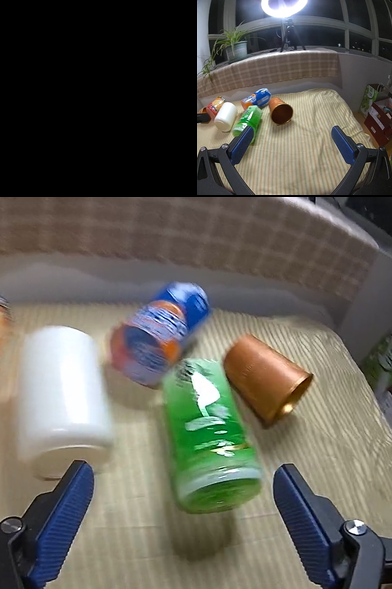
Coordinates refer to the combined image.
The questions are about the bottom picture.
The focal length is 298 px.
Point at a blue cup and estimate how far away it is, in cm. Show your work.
Pixel: (160, 333)
Edges: (137, 311), (185, 350)
Size in the image = sqrt((185 - 137)^2 + (350 - 311)^2) = 62 px
Real size: about 5.7 cm
Depth = focal length * real size / size in the image = 298 * 5.7 / 62 = 27.4 cm
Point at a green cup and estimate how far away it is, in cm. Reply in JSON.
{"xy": [208, 437], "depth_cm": 20.5}
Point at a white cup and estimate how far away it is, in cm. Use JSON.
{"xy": [61, 391], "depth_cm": 17.9}
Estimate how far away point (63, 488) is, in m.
0.093
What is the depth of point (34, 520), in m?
0.076
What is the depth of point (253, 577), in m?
0.200
